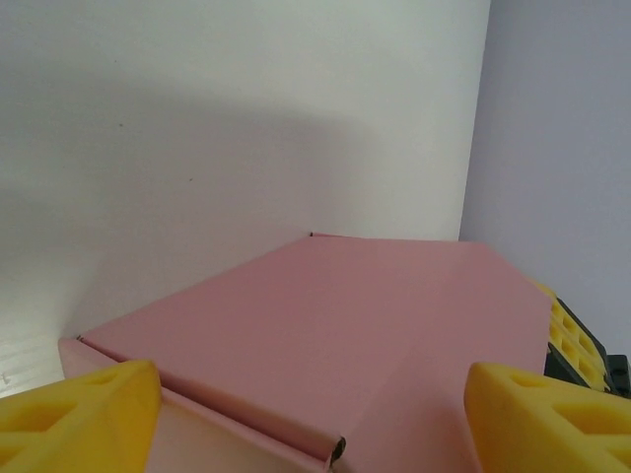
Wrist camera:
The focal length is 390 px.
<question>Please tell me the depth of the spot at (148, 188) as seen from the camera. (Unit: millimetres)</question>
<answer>144 mm</answer>
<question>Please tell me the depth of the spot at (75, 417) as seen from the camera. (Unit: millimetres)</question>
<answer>65 mm</answer>
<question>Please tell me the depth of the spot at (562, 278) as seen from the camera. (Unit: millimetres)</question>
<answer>616 mm</answer>
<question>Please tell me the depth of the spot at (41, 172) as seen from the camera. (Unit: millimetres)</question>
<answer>113 mm</answer>
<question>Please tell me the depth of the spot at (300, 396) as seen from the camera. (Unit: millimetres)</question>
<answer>91 mm</answer>
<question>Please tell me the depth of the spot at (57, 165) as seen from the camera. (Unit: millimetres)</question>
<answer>116 mm</answer>
